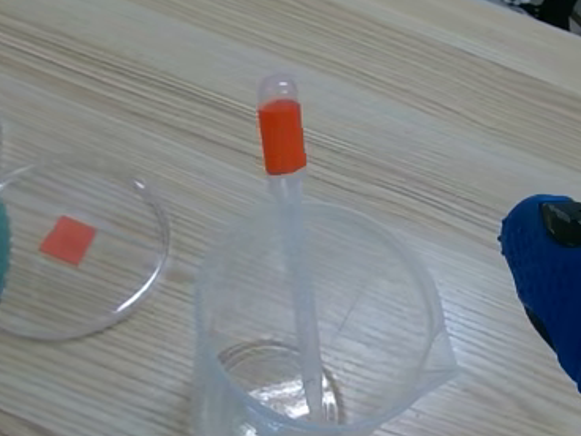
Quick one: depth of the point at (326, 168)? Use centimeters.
Around 34.5 cm.
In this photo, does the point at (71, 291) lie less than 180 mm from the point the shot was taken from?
No.
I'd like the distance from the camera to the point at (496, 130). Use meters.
Around 0.392 m.
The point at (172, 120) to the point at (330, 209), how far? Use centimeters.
Around 16.6 cm.
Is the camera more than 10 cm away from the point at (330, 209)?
Yes.
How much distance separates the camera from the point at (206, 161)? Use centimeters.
Around 33.0 cm.
